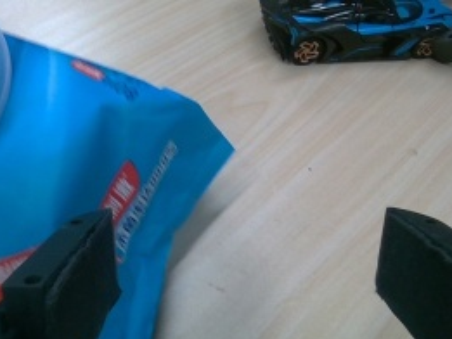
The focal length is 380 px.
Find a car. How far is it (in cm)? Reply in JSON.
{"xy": [322, 30], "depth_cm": 24.0}
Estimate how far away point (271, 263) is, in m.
0.187
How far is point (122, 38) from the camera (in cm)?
26.4
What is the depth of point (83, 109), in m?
0.128
